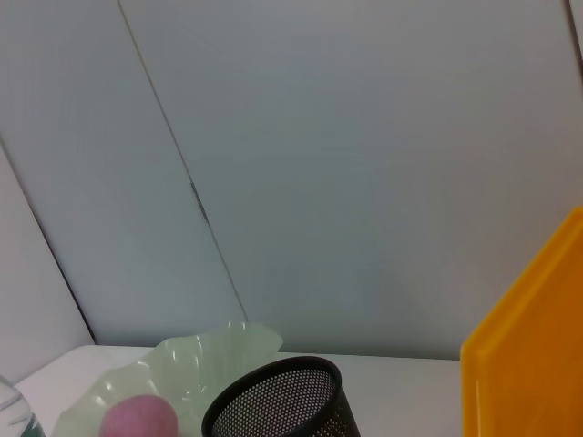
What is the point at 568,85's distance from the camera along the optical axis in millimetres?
358

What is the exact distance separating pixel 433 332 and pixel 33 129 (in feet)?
1.998

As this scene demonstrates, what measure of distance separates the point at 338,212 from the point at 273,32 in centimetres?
16.8

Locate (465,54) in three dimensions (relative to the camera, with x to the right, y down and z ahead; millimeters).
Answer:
(117, -115, 386)

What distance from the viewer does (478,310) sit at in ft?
1.516

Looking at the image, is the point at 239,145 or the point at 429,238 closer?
the point at 429,238

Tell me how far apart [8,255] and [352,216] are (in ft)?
1.952

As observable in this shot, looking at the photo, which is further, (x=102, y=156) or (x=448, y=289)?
(x=102, y=156)

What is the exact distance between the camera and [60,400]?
27.71 inches

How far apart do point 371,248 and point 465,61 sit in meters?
0.185

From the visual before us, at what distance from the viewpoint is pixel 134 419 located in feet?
1.518

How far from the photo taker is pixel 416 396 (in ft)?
1.480

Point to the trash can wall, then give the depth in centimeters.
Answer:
[538,345], 30.3 centimeters

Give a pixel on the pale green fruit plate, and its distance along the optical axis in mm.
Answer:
(214,360), 583 mm

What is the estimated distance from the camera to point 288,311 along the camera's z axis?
603 mm

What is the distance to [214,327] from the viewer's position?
702mm

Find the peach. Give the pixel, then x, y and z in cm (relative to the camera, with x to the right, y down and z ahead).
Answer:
[139,420], at (-13.1, 16.7, 46.2)

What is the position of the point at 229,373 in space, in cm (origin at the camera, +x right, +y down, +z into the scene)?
(-7.1, 15.9, 57.0)

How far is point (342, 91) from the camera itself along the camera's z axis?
455 millimetres

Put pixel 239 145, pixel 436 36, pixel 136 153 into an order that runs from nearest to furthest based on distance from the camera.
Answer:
pixel 436 36, pixel 239 145, pixel 136 153

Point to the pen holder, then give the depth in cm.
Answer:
[283,401], 35.3 cm
